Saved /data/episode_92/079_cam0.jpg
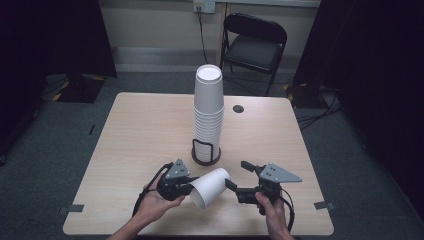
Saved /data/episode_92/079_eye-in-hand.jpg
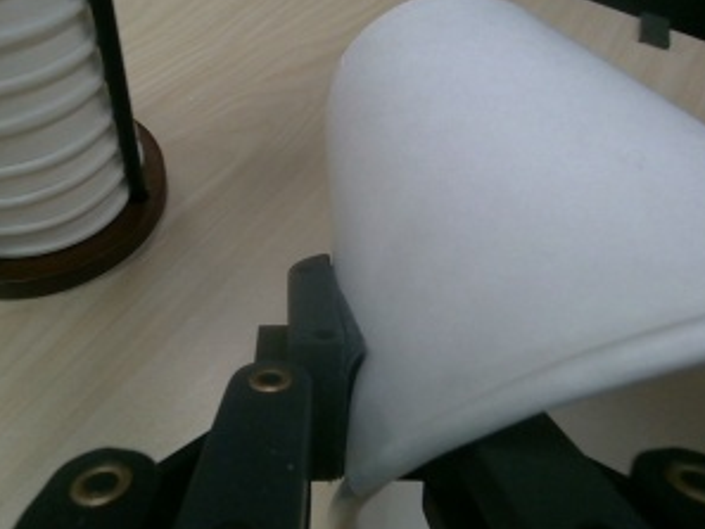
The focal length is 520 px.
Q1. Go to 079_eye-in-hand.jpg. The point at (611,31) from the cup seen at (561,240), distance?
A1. Around 392 millimetres

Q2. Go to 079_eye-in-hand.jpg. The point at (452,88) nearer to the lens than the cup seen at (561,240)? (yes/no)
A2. No

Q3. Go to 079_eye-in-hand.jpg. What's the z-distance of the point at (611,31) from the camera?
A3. Around 388 millimetres

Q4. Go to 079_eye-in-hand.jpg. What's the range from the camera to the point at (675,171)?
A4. Around 69 millimetres

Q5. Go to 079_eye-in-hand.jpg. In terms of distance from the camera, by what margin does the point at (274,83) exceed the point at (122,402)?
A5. Around 120 millimetres

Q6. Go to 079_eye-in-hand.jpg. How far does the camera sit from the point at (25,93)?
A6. Around 134 millimetres

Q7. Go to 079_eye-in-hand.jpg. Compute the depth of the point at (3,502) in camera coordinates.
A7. Around 140 millimetres

